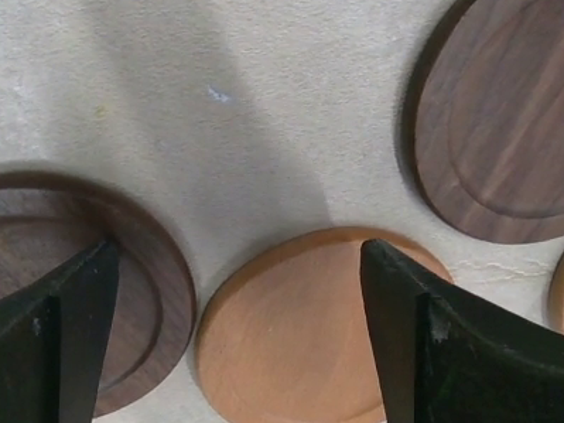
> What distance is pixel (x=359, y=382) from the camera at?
Its depth is about 19.8 cm.
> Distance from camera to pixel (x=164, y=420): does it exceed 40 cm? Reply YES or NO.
NO.
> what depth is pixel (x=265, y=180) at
Close to 15.5 cm.
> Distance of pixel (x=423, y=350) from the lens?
Roughly 10.1 cm from the viewpoint.
